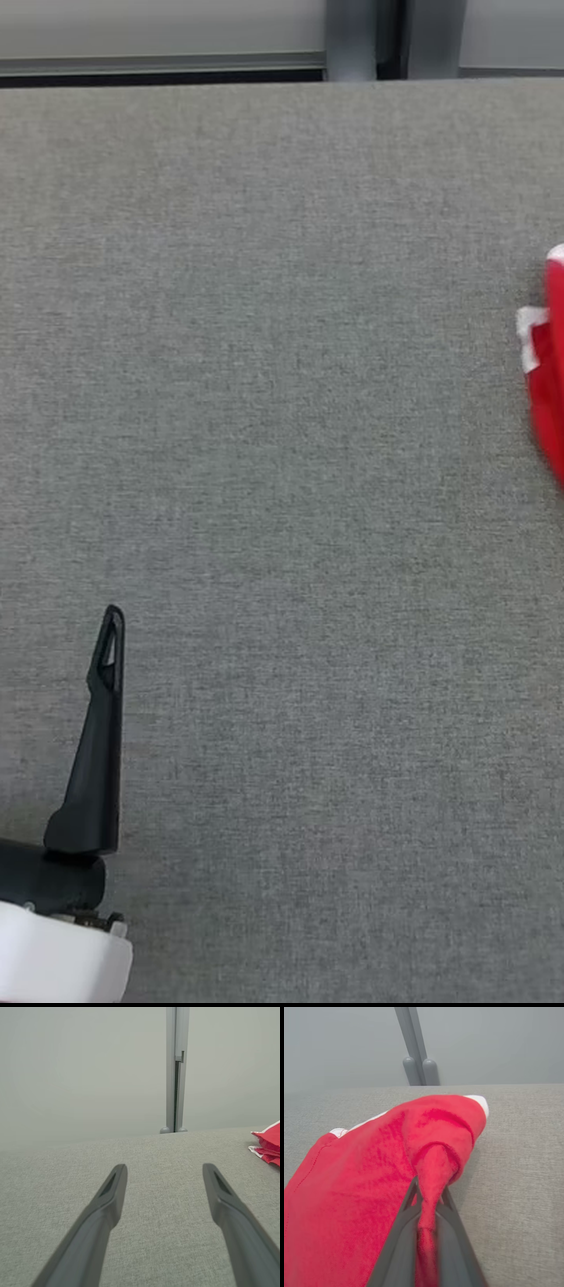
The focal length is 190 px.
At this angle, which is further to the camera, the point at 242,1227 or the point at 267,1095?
the point at 267,1095

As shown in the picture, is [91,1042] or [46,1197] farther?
[91,1042]

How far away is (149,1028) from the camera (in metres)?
0.585

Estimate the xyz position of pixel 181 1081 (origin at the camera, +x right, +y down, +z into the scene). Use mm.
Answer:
(145, -228, 657)

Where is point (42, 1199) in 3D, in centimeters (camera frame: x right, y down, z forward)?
(-11.9, 6.5, 24.9)

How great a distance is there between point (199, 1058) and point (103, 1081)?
0.324 metres

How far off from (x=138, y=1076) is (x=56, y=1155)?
0.410 meters

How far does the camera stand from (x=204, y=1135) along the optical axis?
1.259 ft

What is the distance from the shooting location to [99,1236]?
67mm

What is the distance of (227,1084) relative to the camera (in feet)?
2.166

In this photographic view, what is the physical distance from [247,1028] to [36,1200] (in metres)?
0.728

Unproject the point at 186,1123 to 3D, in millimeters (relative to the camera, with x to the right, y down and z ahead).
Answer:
(182, -92, 732)

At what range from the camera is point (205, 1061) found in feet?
2.046

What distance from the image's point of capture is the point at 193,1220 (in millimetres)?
191

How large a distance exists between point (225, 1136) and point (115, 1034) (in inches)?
17.83

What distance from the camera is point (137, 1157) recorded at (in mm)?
318

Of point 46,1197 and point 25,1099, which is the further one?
point 25,1099

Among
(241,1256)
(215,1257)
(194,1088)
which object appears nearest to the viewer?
(241,1256)

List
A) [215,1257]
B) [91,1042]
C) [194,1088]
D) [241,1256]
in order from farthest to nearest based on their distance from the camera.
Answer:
[194,1088]
[91,1042]
[215,1257]
[241,1256]

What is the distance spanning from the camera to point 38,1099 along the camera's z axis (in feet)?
2.196

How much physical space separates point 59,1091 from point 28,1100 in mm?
103

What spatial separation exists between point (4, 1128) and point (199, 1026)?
720 millimetres

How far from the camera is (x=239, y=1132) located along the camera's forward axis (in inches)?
14.98
